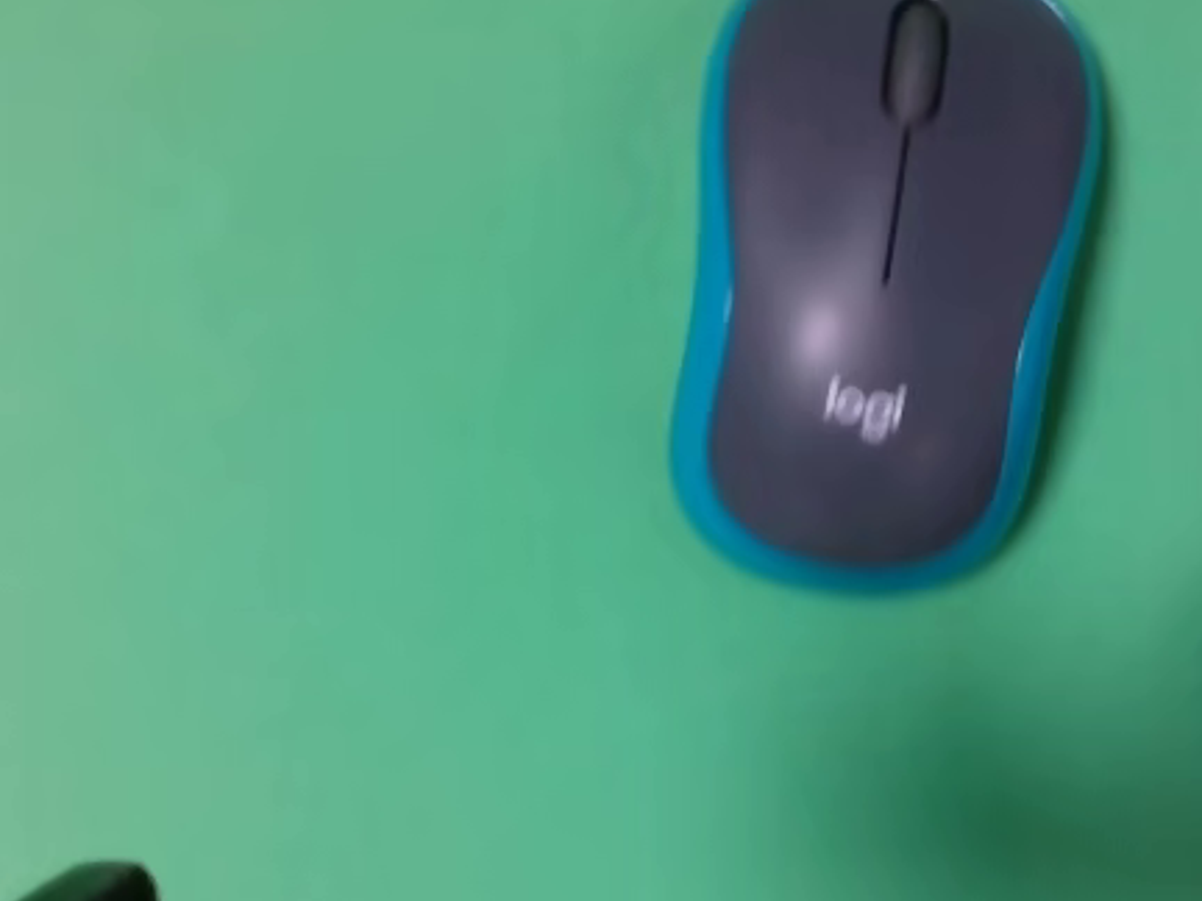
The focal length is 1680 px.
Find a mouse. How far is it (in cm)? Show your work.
Position in the image: (905, 112)
Opposite edges: (700, 248), (1068, 284)
Span in the image = sqrt((1068 - 700)^2 + (284 - 248)^2) = 370 px
True span: about 5.5 cm
Depth = focal length * true span / span in the image = 1680 * 5.5 / 370 = 25.0 cm
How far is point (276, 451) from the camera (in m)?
0.28
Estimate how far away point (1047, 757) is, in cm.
29.3
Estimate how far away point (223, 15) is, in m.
0.27
